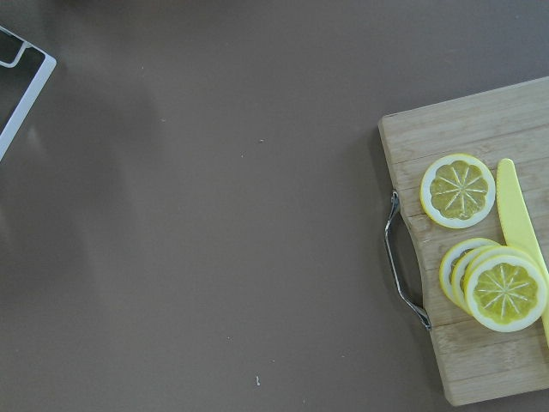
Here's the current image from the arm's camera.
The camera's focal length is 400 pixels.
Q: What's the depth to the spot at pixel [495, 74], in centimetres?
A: ~33.8cm
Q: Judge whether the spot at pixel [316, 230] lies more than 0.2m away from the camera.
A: yes
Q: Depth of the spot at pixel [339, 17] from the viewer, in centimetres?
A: ~35.0cm
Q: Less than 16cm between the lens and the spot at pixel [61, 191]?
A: no
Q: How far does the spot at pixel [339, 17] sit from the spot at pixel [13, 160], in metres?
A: ~0.324m
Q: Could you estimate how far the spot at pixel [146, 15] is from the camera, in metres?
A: ~0.365m
